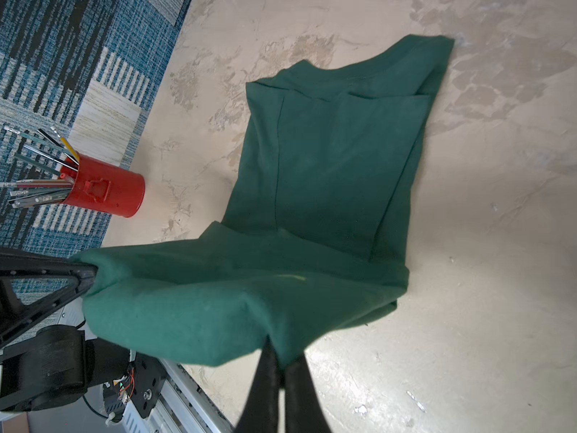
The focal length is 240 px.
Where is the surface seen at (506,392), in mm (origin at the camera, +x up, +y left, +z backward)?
(-122, -162, -188)

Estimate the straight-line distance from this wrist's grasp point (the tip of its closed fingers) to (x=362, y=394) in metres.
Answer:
0.189

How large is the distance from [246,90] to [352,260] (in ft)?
0.969

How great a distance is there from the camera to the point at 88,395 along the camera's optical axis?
438 millimetres

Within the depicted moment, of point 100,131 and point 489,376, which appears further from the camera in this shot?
point 100,131

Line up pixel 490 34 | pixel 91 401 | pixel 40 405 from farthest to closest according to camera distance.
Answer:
pixel 91 401, pixel 40 405, pixel 490 34

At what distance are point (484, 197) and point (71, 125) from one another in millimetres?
712

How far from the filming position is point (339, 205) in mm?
272

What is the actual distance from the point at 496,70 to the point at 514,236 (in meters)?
0.144

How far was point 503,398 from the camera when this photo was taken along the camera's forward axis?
0.188 meters

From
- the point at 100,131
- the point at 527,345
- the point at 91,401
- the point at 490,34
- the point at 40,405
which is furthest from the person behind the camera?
the point at 100,131

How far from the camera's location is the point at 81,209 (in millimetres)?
551

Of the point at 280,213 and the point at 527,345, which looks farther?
the point at 280,213

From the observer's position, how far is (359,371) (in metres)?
0.237

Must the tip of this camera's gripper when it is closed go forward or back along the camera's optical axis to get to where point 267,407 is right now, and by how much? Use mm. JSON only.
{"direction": "back", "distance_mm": 33}

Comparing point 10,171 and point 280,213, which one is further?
point 10,171

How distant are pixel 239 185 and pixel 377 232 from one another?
0.197 m

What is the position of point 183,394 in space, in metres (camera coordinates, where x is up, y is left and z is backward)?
(-0.233, 0.148, -0.339)

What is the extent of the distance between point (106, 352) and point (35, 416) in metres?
0.383

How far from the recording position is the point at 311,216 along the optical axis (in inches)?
11.24

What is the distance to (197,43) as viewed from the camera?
50.1 centimetres

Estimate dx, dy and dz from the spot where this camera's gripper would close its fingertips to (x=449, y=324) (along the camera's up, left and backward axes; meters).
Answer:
(-0.036, -0.140, -0.117)

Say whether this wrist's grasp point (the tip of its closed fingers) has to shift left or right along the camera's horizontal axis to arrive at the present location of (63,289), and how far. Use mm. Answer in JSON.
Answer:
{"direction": "left", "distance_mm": 173}

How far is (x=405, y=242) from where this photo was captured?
23.8cm

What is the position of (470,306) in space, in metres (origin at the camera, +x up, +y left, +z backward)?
(-0.070, -0.150, -0.207)

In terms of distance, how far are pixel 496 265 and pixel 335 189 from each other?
15.2 cm

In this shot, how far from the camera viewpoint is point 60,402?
29.9cm
